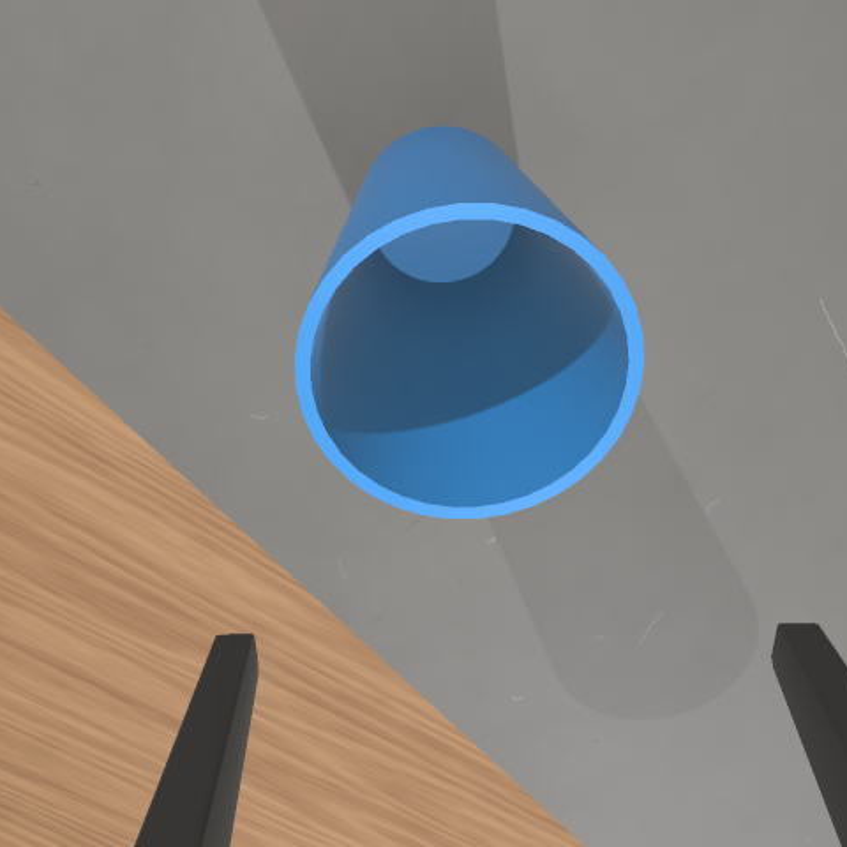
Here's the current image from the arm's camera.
The forward offset of the cup from the gripper's fingertips along the gripper's axis is 0.150 metres.
The forward offset of the point at x=221, y=55 from the gripper's fingertips along the gripper's axis is 0.186 metres.
The forward offset of the point at x=41, y=722 from the gripper's fingertips along the gripper's axis is 0.180 metres.
Measured sideways from the fingers, the position of the point at x=221, y=55 is 0.065 metres left.
